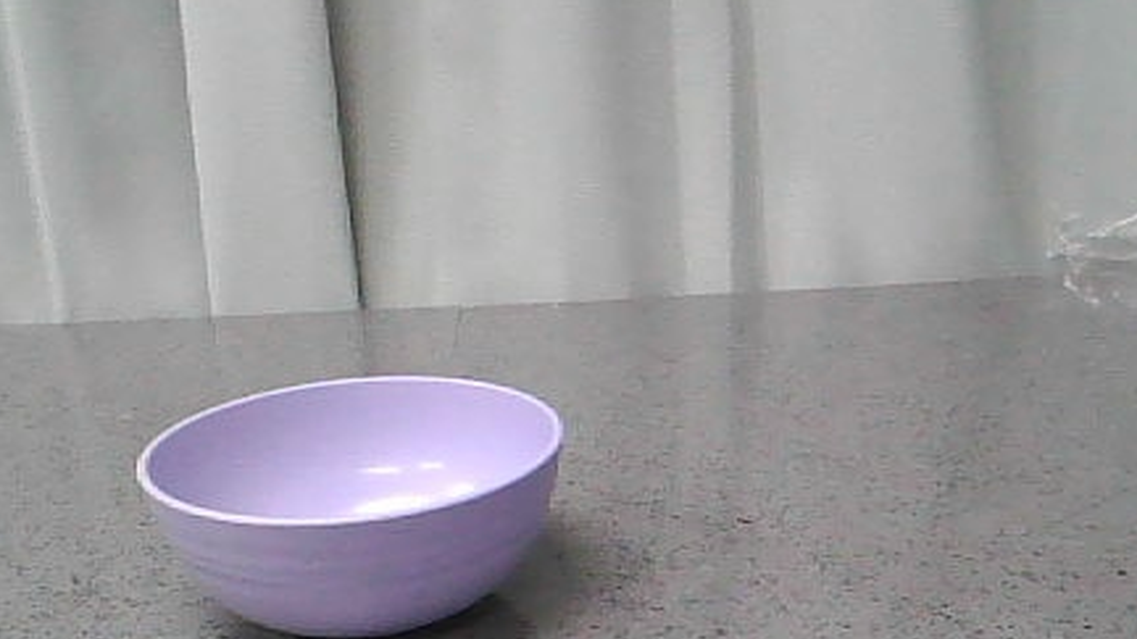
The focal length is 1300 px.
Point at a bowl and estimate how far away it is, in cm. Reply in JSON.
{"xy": [364, 466], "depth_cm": 47.4}
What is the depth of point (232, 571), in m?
0.374
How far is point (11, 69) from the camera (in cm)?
79.3
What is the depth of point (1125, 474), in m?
0.509
